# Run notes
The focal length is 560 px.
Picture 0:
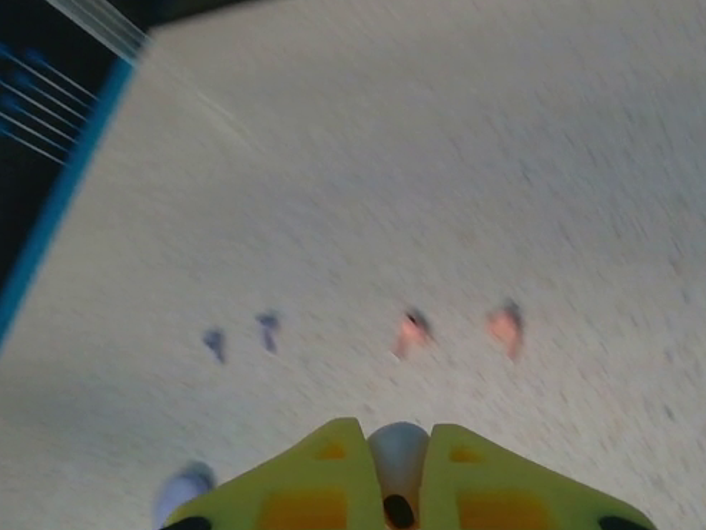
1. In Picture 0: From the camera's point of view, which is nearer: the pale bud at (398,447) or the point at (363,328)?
The pale bud at (398,447) is in front.
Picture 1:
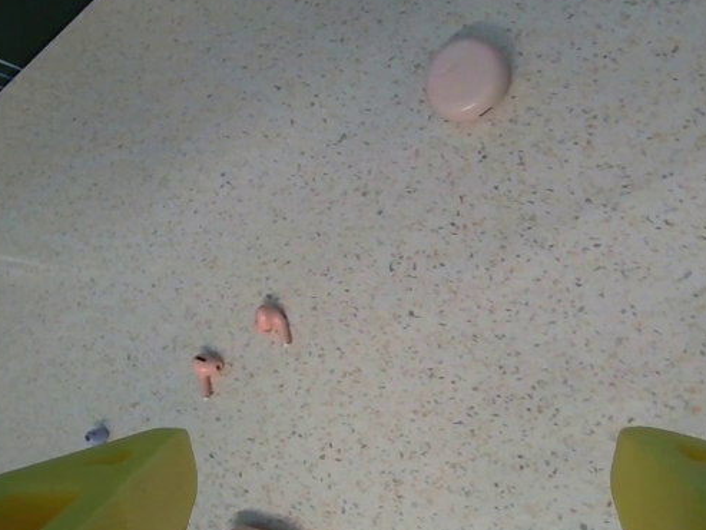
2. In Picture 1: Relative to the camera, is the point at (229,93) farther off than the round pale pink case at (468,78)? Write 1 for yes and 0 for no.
1
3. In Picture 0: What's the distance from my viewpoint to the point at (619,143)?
It's about 365 millimetres away.
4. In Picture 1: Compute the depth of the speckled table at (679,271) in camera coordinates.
Roughly 262 millimetres.
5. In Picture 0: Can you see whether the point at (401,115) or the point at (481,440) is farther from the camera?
The point at (401,115) is deeper.
